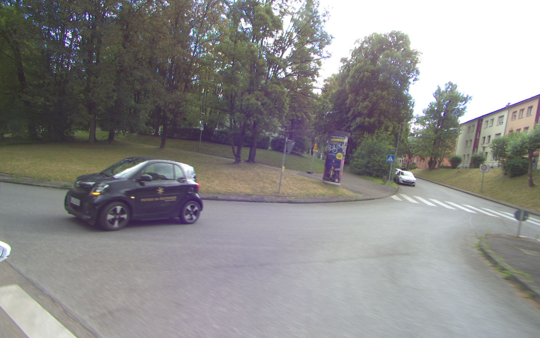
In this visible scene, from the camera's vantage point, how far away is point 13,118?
70.9 ft

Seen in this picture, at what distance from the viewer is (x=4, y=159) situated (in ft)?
46.8

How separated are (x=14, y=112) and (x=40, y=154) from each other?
8.25 meters

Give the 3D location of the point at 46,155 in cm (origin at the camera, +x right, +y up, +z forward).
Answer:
(-1360, 124, 1678)

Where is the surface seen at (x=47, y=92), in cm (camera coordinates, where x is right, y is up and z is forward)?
(-1596, 572, 1976)

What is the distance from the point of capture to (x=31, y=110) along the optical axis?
22.5 metres

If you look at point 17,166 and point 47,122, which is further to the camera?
point 47,122

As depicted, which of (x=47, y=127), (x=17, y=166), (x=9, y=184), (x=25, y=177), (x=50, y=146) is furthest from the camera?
(x=47, y=127)

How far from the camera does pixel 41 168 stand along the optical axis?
12851mm

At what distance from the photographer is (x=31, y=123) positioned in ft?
82.9

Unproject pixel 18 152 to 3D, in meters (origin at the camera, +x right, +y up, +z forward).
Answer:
(-15.52, 1.40, 17.05)

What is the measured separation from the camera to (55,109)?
23.4 meters

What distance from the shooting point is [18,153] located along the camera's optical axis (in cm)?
1664

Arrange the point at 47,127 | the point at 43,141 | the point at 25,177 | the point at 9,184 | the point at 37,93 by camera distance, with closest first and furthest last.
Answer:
the point at 9,184 → the point at 25,177 → the point at 37,93 → the point at 47,127 → the point at 43,141

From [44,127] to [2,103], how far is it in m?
2.95

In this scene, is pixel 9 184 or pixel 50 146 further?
pixel 50 146

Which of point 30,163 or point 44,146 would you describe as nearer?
point 30,163

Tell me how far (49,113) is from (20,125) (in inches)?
84.3

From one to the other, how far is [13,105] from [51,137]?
326cm

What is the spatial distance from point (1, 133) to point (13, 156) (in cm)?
749

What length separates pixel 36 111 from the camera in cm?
2272

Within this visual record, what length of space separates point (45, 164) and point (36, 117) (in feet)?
42.1

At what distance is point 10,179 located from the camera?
1074 centimetres
